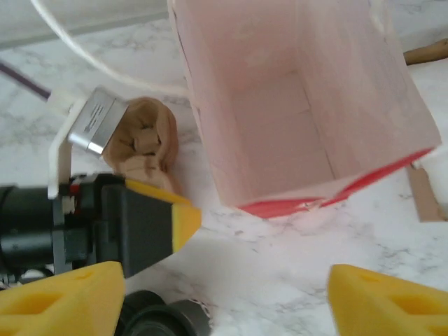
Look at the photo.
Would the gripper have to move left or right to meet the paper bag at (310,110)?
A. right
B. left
A.
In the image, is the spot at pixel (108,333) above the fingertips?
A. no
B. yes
A.
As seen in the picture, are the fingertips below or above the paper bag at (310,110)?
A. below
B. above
A.
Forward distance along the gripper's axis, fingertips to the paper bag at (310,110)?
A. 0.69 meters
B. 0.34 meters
B.
